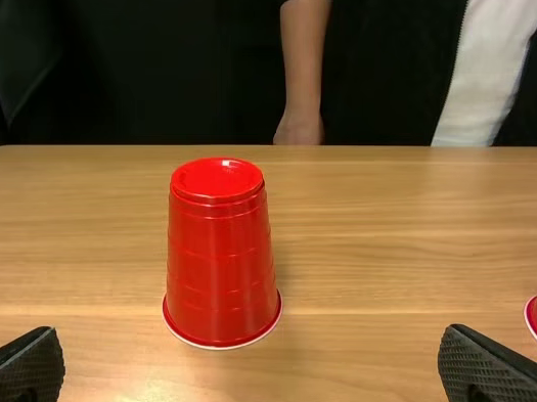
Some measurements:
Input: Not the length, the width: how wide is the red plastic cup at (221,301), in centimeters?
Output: ~7.1 cm
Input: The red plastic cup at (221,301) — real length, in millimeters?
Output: ~135 mm
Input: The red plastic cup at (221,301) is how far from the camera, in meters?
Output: ~0.269 m
